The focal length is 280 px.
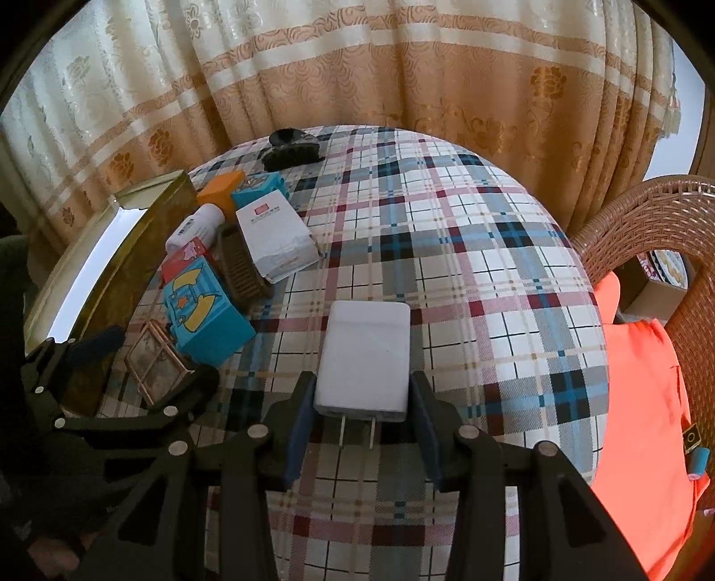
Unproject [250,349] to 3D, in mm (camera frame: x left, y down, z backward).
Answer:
(65, 24, -151)

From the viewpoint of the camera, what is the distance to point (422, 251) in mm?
167

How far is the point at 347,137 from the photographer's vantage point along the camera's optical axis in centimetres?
28.7

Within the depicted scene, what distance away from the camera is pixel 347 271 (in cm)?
17.1

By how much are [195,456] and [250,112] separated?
49.4 cm

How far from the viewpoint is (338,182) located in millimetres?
240

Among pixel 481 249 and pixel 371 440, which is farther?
pixel 481 249

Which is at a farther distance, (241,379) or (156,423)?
(241,379)

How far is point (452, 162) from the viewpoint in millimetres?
219

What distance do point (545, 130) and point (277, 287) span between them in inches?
23.59

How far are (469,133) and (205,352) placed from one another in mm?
552

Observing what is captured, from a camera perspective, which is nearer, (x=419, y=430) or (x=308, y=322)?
(x=419, y=430)

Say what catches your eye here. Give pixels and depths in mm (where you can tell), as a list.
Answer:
- orange cloth (644,424)
- plaid tablecloth (469,277): 148 mm
- white plug adapter (364,357): 112 mm
- wicker chair (647,233)

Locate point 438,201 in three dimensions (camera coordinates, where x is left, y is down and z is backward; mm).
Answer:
(-59, -81, -193)

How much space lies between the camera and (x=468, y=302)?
0.139 meters

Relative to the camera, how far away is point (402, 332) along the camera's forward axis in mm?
116

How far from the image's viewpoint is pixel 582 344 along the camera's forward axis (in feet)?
0.357

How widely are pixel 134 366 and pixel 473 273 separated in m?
0.227
